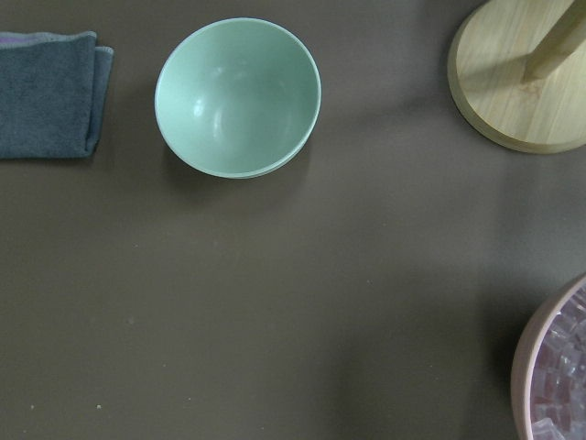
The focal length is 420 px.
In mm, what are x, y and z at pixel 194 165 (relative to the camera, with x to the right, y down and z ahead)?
(-77, -41, 328)

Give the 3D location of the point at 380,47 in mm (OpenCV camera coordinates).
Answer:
(79, -157, 388)

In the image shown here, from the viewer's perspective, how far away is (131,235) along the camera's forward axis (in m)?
0.386

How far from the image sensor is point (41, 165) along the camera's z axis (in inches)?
15.98

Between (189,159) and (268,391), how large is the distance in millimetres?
201

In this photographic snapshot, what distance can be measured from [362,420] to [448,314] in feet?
0.361

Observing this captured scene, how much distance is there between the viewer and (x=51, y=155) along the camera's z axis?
1.290 ft

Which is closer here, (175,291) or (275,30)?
(275,30)

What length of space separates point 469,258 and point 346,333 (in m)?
0.119

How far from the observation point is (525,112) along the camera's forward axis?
354 millimetres

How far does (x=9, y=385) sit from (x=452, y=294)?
1.297ft

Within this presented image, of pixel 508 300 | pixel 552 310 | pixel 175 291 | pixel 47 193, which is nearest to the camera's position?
pixel 552 310

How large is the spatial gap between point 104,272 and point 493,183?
0.350 metres

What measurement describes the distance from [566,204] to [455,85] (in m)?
0.136

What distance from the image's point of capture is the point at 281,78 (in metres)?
0.370

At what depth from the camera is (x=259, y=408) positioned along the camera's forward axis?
0.351m

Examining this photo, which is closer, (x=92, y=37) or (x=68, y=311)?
(x=68, y=311)

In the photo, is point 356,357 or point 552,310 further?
point 356,357

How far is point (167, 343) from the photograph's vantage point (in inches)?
14.46

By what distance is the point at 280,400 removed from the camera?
0.350m

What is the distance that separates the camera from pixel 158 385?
362 millimetres

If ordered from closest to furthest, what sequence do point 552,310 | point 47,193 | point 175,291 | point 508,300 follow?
point 552,310 < point 508,300 < point 175,291 < point 47,193

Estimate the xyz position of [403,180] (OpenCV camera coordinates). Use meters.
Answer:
(0.095, -0.033, 0.367)
